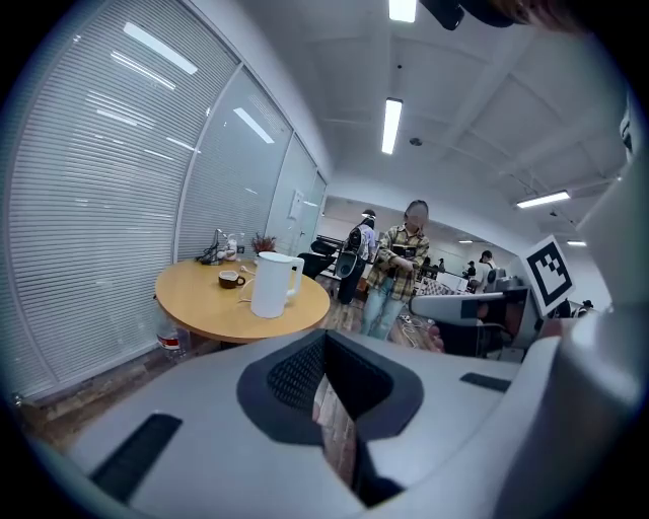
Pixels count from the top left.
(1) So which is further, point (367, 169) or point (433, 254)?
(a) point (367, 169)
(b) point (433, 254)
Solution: b
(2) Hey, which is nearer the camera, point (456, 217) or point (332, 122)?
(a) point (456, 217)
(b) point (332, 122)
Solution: b
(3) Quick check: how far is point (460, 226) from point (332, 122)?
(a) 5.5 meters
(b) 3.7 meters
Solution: b
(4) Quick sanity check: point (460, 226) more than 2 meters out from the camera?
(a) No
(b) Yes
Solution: b
